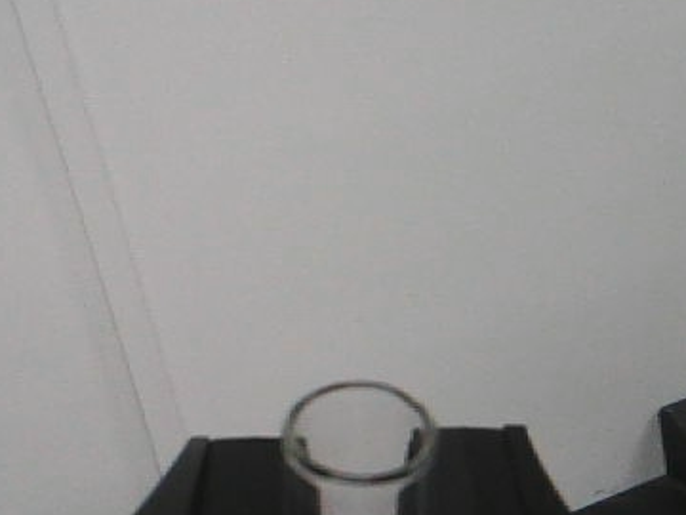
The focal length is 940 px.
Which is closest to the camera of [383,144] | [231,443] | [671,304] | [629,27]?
[231,443]

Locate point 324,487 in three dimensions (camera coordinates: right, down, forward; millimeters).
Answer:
(-2, 25, 102)

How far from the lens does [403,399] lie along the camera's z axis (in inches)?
4.39

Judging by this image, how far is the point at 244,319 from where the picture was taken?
73.8cm

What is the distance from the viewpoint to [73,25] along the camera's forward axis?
0.67m

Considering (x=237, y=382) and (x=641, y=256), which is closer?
(x=237, y=382)

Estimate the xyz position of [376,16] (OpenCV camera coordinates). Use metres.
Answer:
(0.026, -0.187, 0.731)

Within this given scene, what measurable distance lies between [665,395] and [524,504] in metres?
0.83

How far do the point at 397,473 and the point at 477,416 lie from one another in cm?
73.4

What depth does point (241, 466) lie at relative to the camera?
11.2 cm

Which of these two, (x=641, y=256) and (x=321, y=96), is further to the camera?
(x=641, y=256)

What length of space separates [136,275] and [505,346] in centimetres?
32.3

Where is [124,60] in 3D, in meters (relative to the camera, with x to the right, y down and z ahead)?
(-0.156, -0.142, 0.679)

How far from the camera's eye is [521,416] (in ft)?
2.73

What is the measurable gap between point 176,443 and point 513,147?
14.39 inches

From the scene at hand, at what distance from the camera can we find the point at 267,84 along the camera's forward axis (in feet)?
2.34

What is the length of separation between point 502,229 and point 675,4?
246mm

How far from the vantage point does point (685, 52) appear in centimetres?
82.4

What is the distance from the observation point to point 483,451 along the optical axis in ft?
0.36

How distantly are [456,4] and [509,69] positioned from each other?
0.231 feet

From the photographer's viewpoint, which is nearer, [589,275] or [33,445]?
[33,445]

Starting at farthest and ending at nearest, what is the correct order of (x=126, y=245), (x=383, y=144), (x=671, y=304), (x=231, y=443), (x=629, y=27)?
1. (x=671, y=304)
2. (x=629, y=27)
3. (x=383, y=144)
4. (x=126, y=245)
5. (x=231, y=443)

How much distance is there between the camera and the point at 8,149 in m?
0.67
